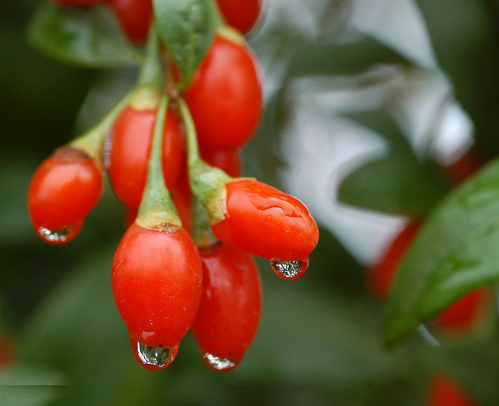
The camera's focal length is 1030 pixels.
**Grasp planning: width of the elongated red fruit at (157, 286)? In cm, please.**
1.0 centimetres

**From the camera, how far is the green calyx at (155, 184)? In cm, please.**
12.7 centimetres

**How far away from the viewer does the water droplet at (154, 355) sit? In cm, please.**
12.1 centimetres

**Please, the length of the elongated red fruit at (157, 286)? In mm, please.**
16 millimetres

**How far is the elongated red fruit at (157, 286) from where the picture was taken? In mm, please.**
117 millimetres

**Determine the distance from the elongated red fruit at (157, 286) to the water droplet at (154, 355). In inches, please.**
0.4 inches

